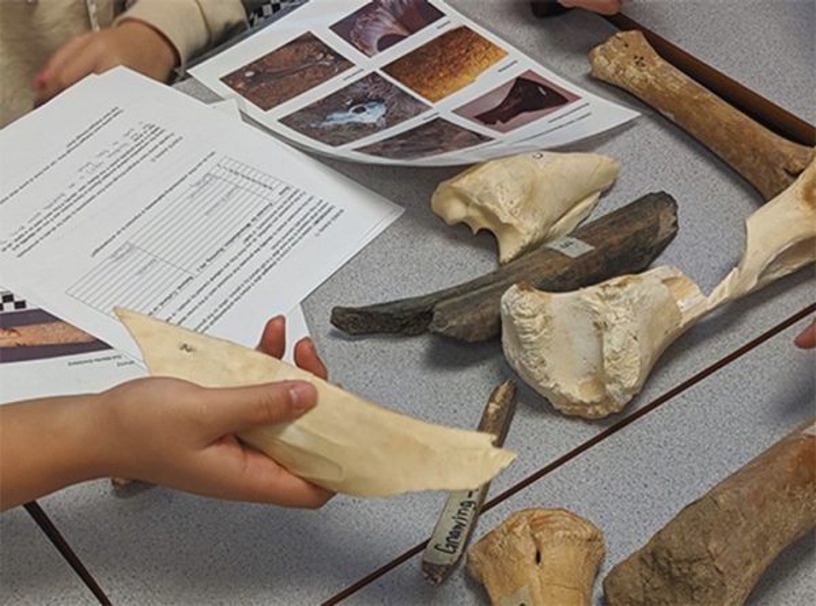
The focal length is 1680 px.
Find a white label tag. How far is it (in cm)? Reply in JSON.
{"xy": [570, 246], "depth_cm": 116.1}
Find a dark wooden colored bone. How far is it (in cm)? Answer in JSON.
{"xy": [533, 268], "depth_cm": 114.4}
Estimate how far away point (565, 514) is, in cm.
100.3
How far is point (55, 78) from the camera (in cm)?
135.8
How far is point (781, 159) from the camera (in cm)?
122.0
